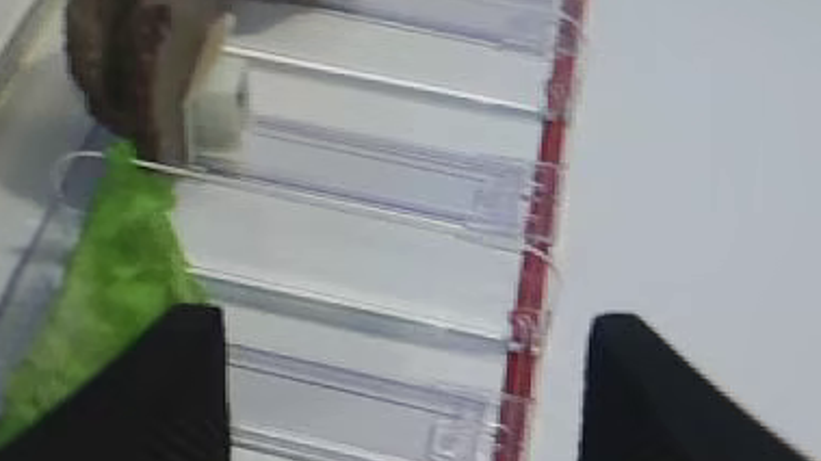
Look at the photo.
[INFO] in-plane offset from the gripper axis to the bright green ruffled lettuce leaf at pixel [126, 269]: Left by 80 millimetres; down by 73 millimetres
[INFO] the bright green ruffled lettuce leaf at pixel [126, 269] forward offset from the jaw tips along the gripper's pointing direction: 158 millimetres
